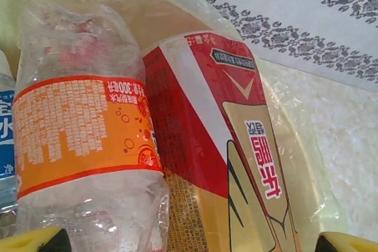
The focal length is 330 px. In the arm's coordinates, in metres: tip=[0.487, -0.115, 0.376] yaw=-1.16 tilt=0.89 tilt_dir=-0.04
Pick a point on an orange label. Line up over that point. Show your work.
Orange label: at (82, 130)
Where the gripper would land: (144, 241)
Offset right in the picture ≈ -0.028 m
Offset up in the picture ≈ 0.039 m
Picture right, in the arm's axes = (cos(yaw), sin(yaw)) = (cos(-1.16), sin(-1.16)) = (0.399, -0.917)
Picture up, in the arm's axes = (-sin(yaw), cos(yaw)) = (0.917, 0.399)
Move = offset right · picture right + offset up · picture up = -0.028 · (0.399, -0.917) + 0.039 · (0.917, 0.399) = (0.025, 0.041) m
Goal = tip + move = (0.487, -0.115) + (0.025, 0.041) = (0.512, -0.074) m
Distance to move = √(0.025² + 0.041²) = 0.048 m
Lined up before moving (within 0.02 m)? 0.048 ≥ 0.02, so no
